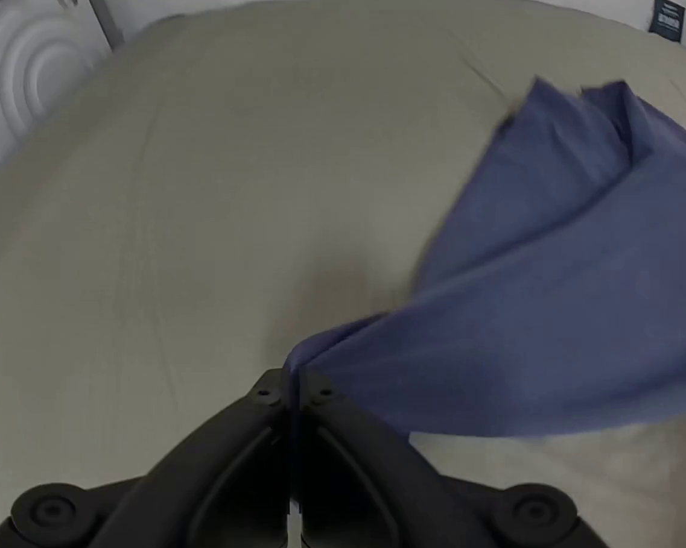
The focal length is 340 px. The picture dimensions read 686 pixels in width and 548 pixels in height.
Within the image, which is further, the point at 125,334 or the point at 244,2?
the point at 244,2

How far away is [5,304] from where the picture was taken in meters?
0.260

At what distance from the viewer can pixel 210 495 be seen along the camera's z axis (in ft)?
0.183

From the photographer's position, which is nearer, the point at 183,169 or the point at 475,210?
the point at 475,210

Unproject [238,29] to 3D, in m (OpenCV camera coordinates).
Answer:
(-0.222, -0.548, 0.610)

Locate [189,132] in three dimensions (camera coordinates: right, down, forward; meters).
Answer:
(-0.197, -0.181, 0.386)

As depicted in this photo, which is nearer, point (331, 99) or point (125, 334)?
point (125, 334)

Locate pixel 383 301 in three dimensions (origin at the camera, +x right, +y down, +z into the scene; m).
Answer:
(0.030, 0.021, 0.258)

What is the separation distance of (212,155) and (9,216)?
34.2 cm

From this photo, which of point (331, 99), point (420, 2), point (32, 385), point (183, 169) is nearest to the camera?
point (32, 385)

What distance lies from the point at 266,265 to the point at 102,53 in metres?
1.077

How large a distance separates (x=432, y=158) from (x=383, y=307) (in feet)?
0.572

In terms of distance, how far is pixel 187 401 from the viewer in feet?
0.730

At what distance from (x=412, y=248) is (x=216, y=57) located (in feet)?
1.741

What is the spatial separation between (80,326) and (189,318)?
4.57 inches

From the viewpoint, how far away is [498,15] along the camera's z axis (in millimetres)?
596

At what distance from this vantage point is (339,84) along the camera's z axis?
1.393 ft

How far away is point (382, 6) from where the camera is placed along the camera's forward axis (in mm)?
640

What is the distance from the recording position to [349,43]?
0.509 metres

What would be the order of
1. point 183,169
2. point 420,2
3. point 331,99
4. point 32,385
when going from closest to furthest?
point 32,385, point 183,169, point 331,99, point 420,2

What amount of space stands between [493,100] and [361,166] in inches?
8.95

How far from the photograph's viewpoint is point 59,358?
9.21 inches

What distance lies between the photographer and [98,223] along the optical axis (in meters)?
0.313
